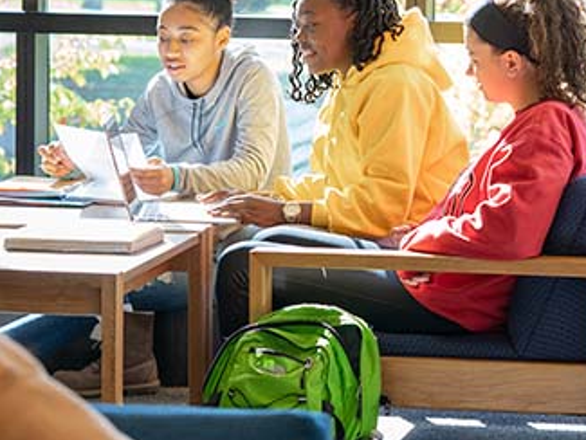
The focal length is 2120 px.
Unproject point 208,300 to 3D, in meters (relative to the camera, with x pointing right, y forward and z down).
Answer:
(-0.18, 4.55, 0.17)

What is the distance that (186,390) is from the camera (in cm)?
538

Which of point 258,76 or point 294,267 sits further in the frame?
point 258,76

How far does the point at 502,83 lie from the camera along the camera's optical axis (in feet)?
14.6

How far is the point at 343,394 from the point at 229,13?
160 cm

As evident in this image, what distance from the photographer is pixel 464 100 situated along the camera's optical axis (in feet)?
18.3

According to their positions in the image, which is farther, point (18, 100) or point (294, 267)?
point (18, 100)

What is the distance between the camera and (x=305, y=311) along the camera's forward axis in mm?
4186

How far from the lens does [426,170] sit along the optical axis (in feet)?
16.0

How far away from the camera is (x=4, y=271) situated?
160 inches

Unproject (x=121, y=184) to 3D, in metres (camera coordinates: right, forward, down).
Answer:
(-0.36, 4.55, -0.08)

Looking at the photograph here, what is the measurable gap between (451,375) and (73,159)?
1.02 metres

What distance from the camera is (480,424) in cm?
507

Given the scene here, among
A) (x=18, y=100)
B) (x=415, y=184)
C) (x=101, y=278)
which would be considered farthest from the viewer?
(x=18, y=100)

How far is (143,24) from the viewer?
5784 mm

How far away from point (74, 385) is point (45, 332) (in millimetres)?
674

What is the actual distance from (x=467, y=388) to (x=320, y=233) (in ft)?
1.87

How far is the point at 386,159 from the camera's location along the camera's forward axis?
15.7 ft

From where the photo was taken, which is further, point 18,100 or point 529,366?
point 18,100

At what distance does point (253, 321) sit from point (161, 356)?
109 cm

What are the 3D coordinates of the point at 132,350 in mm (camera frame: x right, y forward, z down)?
(-392, 5250, 320)

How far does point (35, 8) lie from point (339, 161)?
4.13ft

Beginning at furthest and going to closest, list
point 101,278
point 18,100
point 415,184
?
point 18,100
point 415,184
point 101,278
